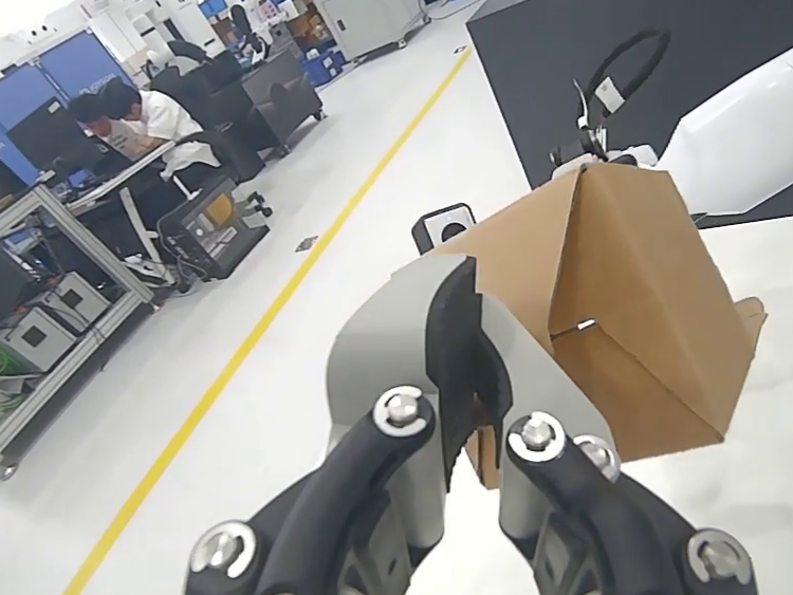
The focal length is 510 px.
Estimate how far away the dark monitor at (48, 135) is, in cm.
242.6
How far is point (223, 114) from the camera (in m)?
3.95
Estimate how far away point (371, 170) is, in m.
3.21
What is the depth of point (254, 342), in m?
2.26
